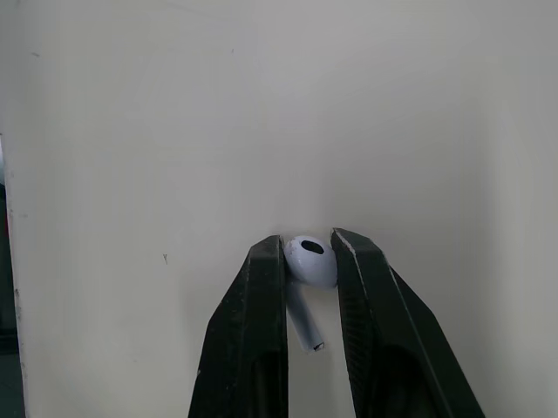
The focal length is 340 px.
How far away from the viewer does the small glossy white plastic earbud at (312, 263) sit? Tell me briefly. Close to 9.2 centimetres.
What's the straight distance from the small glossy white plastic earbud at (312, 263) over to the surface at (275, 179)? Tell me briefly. 2.7 centimetres or so.
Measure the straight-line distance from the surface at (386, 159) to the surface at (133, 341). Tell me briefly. Somewhere around 9.6 centimetres.
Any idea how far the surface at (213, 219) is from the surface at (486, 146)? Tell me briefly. Around 8.3 centimetres.
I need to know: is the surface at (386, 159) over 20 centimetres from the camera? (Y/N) N
